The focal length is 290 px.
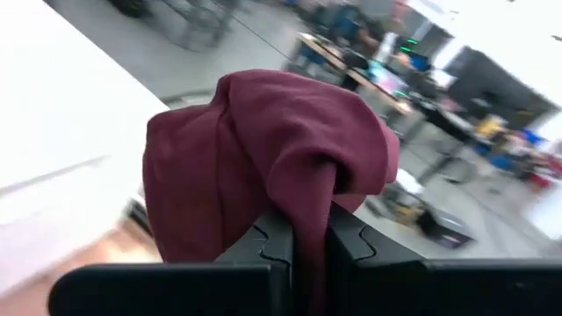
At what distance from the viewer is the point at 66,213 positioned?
0.957 ft

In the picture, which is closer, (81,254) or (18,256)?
(18,256)

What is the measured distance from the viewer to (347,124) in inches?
3.94

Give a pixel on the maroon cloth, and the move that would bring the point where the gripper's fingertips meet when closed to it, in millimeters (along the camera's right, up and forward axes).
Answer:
[303, 189], offset (-3, 9, -22)

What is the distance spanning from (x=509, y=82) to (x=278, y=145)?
118.44 inches

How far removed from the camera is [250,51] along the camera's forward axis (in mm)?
3799

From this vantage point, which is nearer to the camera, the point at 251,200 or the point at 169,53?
the point at 251,200

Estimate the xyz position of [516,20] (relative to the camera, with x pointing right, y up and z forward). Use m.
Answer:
(3.033, 1.747, 3.623)

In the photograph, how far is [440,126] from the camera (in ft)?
8.954

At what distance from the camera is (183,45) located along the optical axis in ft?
9.931

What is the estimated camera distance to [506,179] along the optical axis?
14.724 feet

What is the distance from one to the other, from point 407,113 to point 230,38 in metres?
2.481

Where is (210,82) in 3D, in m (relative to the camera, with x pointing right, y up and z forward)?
(-0.677, 0.738, 2.805)

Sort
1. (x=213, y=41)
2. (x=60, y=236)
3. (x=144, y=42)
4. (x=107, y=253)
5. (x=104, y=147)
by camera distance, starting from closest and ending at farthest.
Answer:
(x=104, y=147)
(x=60, y=236)
(x=107, y=253)
(x=144, y=42)
(x=213, y=41)

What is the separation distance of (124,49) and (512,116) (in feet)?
11.042

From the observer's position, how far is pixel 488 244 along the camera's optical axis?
3003 mm

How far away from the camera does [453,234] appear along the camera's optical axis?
2598 millimetres

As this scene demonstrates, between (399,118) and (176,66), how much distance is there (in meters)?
2.194
